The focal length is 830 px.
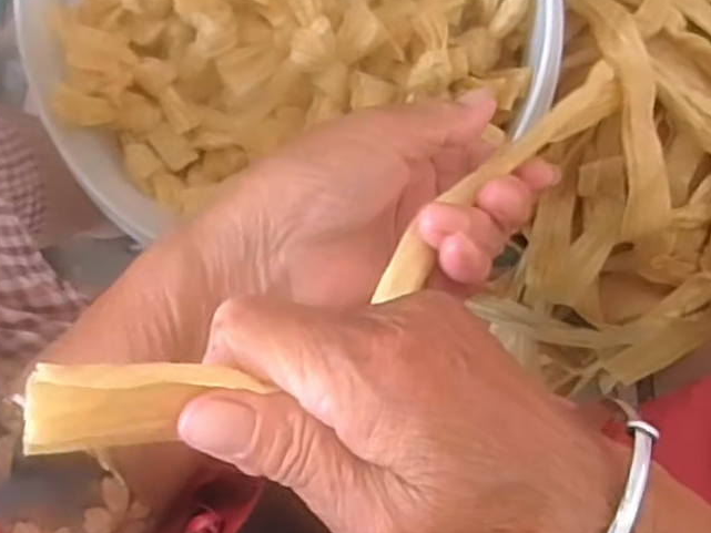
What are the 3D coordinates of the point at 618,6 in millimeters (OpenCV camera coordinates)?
(141, -139, 432)

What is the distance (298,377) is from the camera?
19.7 cm

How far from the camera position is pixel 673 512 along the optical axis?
208mm

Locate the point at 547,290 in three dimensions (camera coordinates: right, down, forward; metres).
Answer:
(0.117, 0.015, 0.492)

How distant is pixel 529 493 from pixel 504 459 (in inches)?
0.42

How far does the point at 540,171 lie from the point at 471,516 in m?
0.182

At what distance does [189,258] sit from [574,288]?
27.6 cm

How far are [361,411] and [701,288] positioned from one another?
0.376 metres

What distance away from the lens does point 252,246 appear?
0.883 feet

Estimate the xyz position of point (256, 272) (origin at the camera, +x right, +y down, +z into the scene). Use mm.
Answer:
(-30, 2, 269)

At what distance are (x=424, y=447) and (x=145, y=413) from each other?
0.065m

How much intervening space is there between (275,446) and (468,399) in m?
0.047

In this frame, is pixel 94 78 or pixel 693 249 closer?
pixel 94 78

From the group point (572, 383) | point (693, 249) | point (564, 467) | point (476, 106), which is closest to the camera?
point (564, 467)

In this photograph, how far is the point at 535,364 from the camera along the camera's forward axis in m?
0.644

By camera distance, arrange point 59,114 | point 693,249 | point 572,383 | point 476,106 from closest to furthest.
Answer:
1. point 476,106
2. point 59,114
3. point 693,249
4. point 572,383

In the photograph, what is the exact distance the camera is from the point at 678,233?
48.9cm

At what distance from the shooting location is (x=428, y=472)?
7.42 inches

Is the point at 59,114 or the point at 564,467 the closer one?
the point at 564,467

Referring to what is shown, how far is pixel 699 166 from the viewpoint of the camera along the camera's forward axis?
48.3cm

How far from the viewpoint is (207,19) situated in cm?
41.1

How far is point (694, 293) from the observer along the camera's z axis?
0.497 meters
